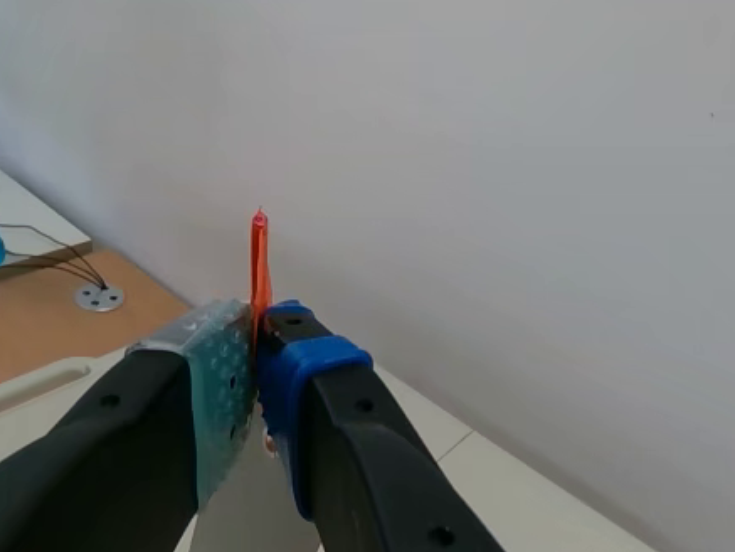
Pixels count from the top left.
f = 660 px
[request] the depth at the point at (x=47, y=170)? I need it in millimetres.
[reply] 1182 mm
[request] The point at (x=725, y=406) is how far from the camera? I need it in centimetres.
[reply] 60.3 cm
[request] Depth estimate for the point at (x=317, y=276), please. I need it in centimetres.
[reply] 85.8 cm
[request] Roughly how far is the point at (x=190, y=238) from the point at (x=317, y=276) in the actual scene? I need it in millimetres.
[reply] 251 mm
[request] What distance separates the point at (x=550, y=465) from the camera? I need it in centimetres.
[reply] 73.3 cm
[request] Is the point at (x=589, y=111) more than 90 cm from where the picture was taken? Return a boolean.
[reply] false
